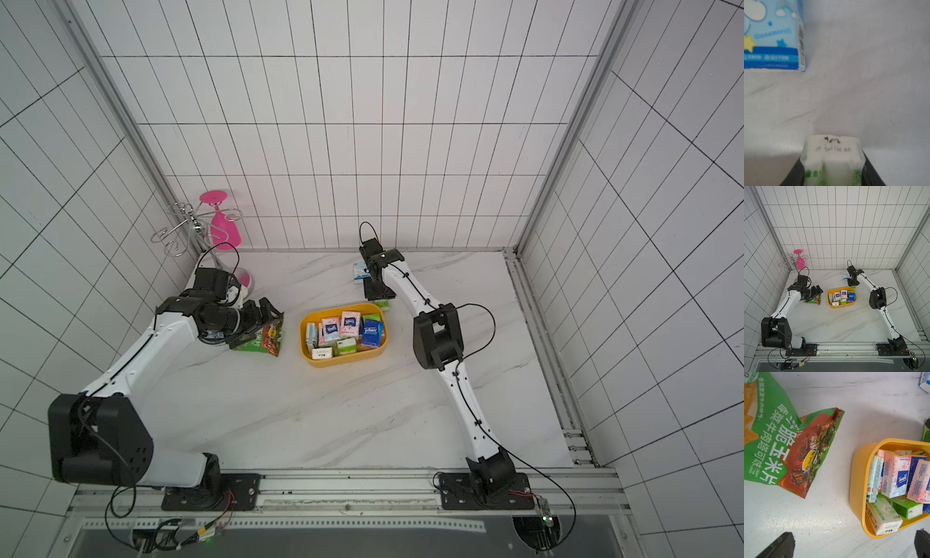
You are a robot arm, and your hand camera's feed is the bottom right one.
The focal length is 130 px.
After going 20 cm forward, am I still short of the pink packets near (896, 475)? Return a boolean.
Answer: false
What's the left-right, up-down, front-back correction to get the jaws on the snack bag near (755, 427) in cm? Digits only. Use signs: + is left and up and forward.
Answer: [9.1, 6.1, 6.3]
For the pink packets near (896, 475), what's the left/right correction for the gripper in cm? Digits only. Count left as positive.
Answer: -8.1
